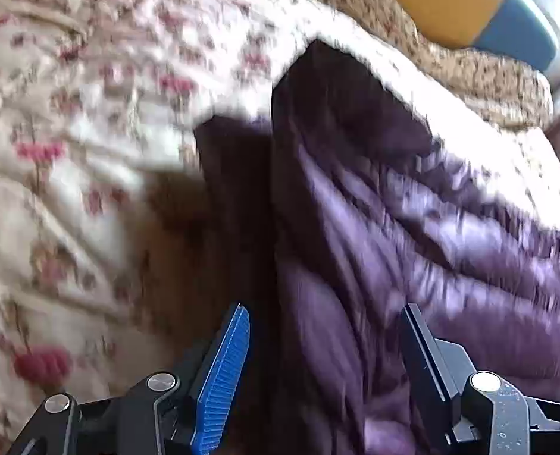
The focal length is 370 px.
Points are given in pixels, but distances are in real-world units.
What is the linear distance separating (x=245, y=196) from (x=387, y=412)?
12.3 cm

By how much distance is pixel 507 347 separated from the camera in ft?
0.610

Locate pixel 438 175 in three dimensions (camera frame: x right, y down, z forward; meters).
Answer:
(0.102, -0.034, 0.221)

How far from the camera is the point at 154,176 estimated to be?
0.698 ft

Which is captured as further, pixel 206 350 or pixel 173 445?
pixel 206 350

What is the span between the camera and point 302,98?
18.4cm

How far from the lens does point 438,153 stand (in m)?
0.222

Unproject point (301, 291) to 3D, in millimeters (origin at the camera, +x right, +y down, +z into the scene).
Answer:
(8, 26, 147)

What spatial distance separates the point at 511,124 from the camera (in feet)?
3.648

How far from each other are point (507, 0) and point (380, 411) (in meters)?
1.362

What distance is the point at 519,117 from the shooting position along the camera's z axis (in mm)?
1102

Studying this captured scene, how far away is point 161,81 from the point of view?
25.7 centimetres

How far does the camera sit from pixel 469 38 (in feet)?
3.291

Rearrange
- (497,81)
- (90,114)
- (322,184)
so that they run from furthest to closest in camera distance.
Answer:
(497,81) → (90,114) → (322,184)

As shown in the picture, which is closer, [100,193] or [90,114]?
[100,193]

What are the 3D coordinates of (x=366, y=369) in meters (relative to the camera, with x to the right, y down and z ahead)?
(0.035, 0.060, 0.144)

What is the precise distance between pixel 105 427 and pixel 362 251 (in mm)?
127

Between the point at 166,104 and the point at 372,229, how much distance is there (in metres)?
0.173

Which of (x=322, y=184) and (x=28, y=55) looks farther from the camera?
(x=28, y=55)

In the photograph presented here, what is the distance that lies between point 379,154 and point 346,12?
95.7cm

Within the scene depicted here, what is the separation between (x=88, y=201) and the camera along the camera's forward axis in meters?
0.183

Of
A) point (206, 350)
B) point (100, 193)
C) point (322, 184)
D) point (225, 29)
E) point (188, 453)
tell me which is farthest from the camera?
point (225, 29)

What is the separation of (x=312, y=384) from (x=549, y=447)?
0.090 meters
